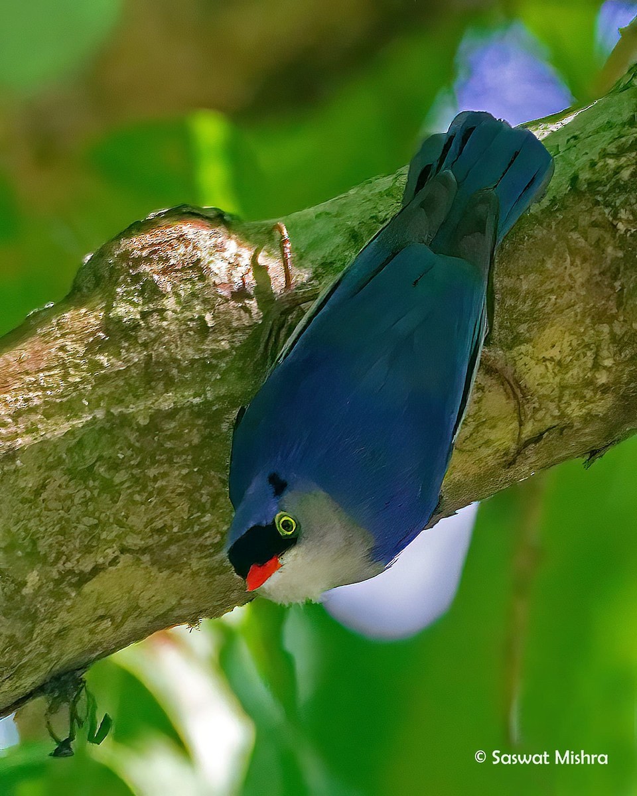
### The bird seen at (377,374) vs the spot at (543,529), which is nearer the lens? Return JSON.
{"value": "bird seen at (377,374)"}

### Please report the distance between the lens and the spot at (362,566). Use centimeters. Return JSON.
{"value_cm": 26.7}

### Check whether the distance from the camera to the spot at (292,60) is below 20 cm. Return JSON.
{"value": false}

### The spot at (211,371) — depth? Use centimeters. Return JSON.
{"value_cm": 26.5}

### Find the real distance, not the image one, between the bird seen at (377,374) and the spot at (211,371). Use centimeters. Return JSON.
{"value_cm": 3.7}

